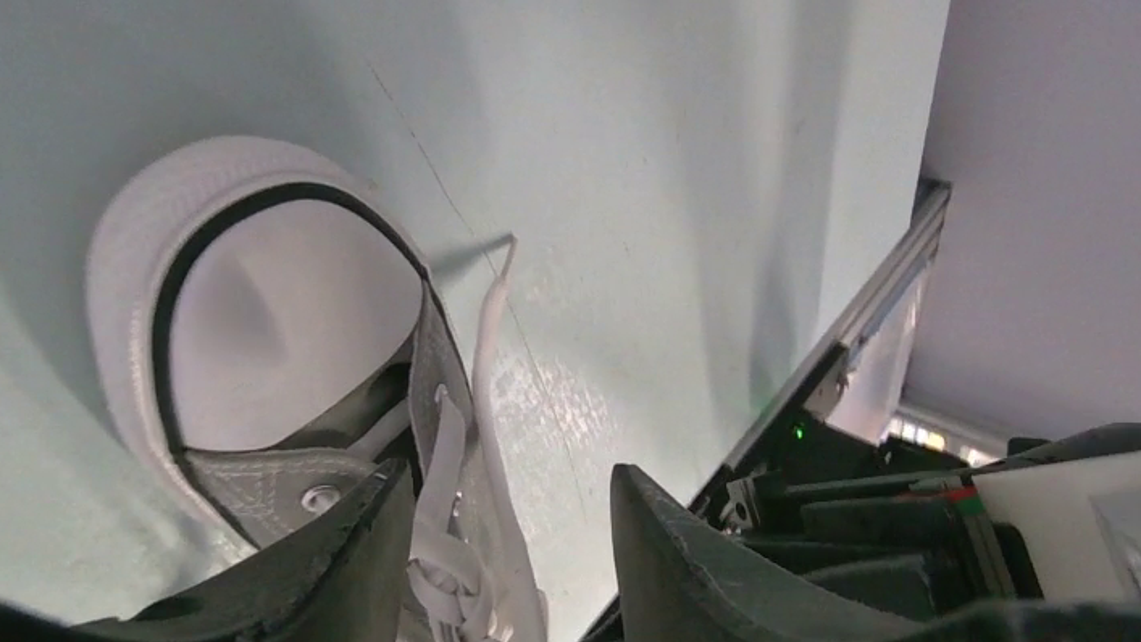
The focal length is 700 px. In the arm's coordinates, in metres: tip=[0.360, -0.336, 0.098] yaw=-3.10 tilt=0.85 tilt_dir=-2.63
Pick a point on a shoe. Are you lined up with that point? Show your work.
Shoe: at (284, 378)
Where the gripper would land, going straight down: (381, 394)
Gap right in the picture ≈ -0.023 m
Gap up in the picture ≈ 0.014 m
Picture right, in the arm's axes = (cos(yaw), sin(yaw)) = (cos(-3.10), sin(-3.10)) = (-0.999, -0.042)
Picture up, in the arm's axes = (-sin(yaw), cos(yaw)) = (0.042, -0.999)
Move = gap right × picture right + gap up × picture up = -0.023 × (-0.999, -0.042) + 0.014 × (0.042, -0.999) = (0.024, -0.013) m
Goal = tip + move = (0.360, -0.336) + (0.024, -0.013) = (0.384, -0.349) m
Length of the move = √(0.024² + (-0.013)²) = 0.027 m
Lined up (within 0.02 m)? 0.027 ≥ 0.02, so no
